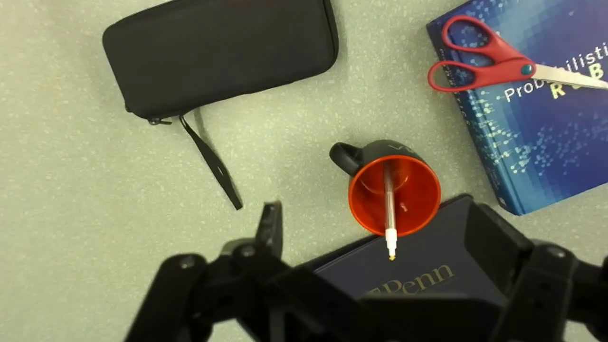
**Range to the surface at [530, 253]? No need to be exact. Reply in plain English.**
116 millimetres from the camera.

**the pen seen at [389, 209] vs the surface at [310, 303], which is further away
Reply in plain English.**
The pen seen at [389, 209] is the more distant one.

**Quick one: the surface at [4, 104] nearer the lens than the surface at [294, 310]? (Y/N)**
N

